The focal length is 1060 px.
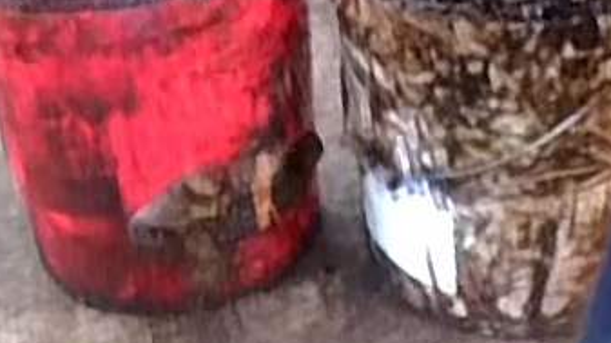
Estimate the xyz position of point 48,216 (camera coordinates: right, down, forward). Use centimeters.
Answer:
(-21.6, 3.8, 88.8)

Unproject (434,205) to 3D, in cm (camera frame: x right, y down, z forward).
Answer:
(9.7, 2.6, 80.8)

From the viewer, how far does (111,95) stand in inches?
30.55

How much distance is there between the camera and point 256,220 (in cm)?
87.9

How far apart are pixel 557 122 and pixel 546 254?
120 mm

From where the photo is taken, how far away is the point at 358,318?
2.939 feet

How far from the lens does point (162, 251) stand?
0.872 meters

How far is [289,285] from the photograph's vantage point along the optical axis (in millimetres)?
923

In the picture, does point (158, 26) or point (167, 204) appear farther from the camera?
point (167, 204)

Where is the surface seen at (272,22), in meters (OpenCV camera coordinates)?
(-0.025, -0.112, 0.797)

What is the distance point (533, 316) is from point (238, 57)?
1.016 feet

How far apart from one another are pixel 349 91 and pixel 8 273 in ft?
1.229

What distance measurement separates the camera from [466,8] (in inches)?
26.56

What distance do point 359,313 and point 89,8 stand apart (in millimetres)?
349

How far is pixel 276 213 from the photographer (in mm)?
890

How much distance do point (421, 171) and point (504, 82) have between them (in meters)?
0.110

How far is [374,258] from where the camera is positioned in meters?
0.930

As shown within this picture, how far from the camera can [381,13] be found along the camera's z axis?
2.363 ft

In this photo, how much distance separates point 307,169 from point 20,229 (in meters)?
0.300
